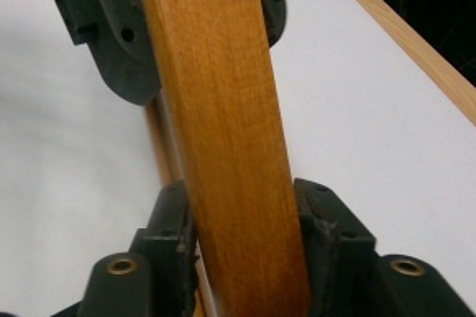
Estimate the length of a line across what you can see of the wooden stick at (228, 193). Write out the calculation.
Physical span ≈ 2.2 cm
Opposite edges: (190, 201), (290, 181)
Apparent span = √((290 − 190)² + (201 − 181)²) = 102 px
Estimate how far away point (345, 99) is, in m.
0.357
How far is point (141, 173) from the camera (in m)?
0.273
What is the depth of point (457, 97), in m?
0.415
